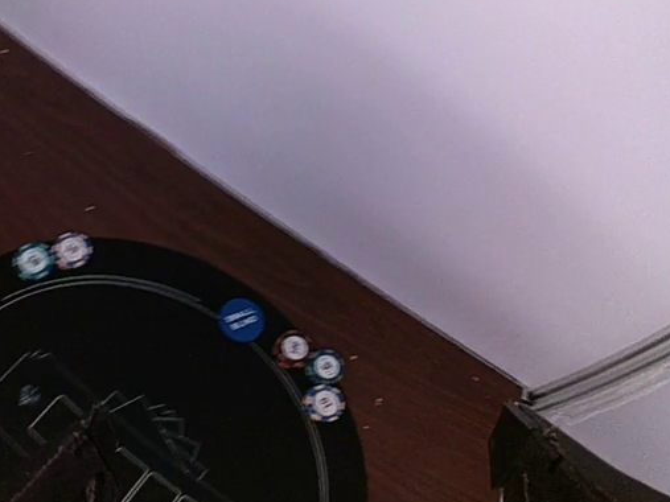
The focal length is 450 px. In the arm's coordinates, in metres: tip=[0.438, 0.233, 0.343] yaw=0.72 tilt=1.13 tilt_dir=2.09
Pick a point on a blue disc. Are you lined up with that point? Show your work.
Blue disc: pixel (239, 320)
Where the gripper would land if lowered straight down: (166, 482)
Error right in the picture ~ 0.059 m
Error up in the picture ~ 0.173 m
Picture right, in the arm's axes = (cos(yaw), sin(yaw)) = (cos(0.72), sin(0.72)) = (0.752, 0.659)
Picture up, in the arm's axes = (-sin(yaw), cos(yaw)) = (-0.659, 0.752)
Move = error right * picture right + error up * picture up = 0.059 * (0.752, 0.659) + 0.173 * (-0.659, 0.752) = (-0.070, 0.169) m
New position = tip + move = (0.438, 0.233) + (-0.070, 0.169) = (0.368, 0.402) m
Distance to move = sqrt((-0.070)**2 + 0.169**2) = 0.183 m
Lined up (within 0.02 m)? 0.183 >= 0.02, so no
